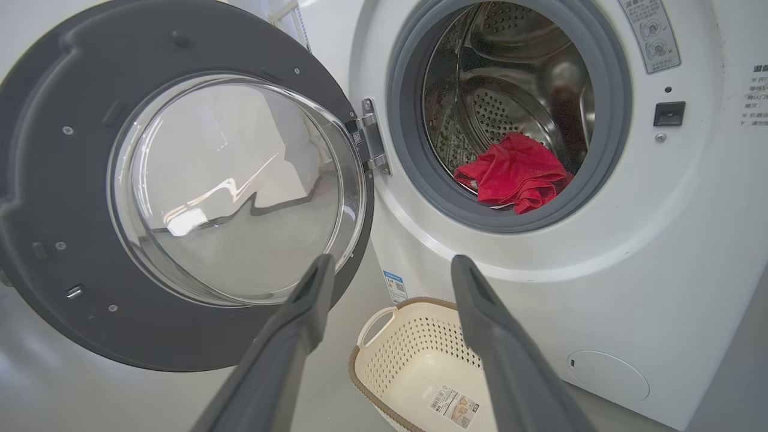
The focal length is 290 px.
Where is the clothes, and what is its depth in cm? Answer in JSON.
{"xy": [515, 171], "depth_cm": 45.2}
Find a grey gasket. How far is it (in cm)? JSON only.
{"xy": [612, 156], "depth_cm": 28.1}
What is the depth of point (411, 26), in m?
0.356
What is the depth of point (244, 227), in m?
0.367
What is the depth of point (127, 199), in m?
0.262
